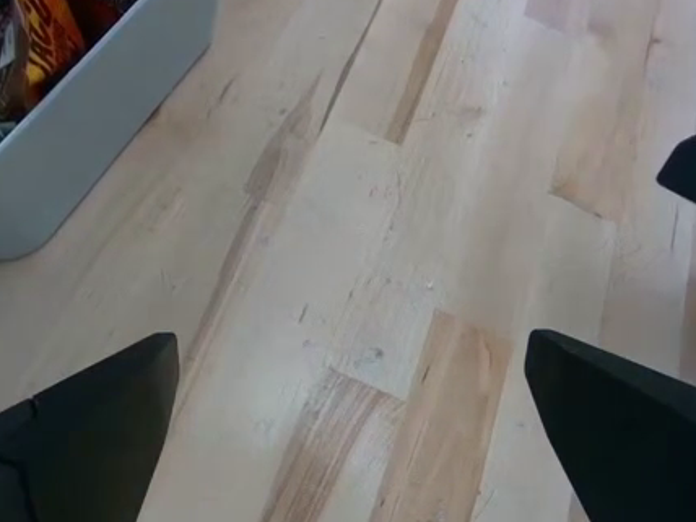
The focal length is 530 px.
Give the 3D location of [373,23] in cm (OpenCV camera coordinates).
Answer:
(1.4, -14.3, 31.8)

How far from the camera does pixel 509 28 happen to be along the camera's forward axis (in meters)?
0.344

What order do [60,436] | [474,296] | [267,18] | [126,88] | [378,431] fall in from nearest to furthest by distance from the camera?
[60,436]
[126,88]
[378,431]
[474,296]
[267,18]

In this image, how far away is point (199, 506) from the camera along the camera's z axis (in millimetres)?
210

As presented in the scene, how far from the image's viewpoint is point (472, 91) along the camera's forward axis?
319mm

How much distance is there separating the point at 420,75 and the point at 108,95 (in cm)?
18.2

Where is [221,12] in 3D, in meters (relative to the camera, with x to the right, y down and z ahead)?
(-0.072, -0.142, 0.294)

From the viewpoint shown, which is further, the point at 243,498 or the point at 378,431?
the point at 378,431

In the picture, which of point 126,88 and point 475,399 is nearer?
point 126,88

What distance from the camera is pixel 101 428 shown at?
73mm

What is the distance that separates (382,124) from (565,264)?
0.124 metres

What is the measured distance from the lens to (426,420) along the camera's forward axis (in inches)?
9.64

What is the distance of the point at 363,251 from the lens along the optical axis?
0.266 m

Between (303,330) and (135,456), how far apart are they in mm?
161

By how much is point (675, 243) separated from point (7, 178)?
33.6 cm

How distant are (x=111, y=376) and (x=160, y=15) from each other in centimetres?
17.9

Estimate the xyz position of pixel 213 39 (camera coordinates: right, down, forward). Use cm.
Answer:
(-7.5, -12.3, 28.7)

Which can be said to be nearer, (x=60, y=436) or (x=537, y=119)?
(x=60, y=436)

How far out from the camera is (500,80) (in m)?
0.327

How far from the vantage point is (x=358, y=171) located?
28.1 centimetres

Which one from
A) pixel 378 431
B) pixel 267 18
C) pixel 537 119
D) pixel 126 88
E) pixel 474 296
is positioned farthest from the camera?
pixel 537 119

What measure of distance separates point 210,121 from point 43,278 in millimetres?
113

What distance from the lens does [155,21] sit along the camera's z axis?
20.9 centimetres
